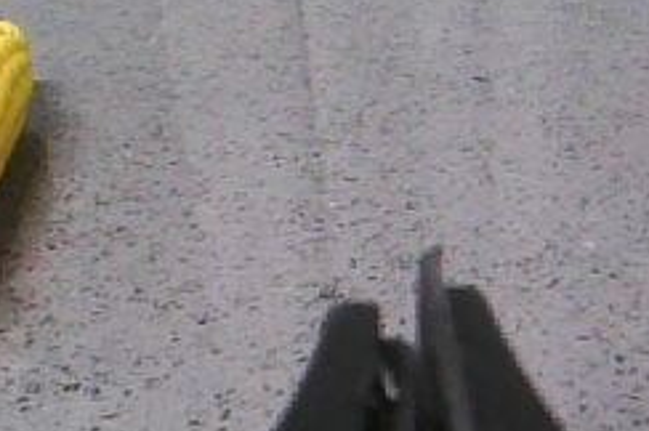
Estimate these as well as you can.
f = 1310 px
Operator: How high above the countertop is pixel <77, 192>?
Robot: 0.0 in
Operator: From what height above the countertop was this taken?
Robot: 6.8 in
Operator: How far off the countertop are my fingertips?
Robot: 4.0 in
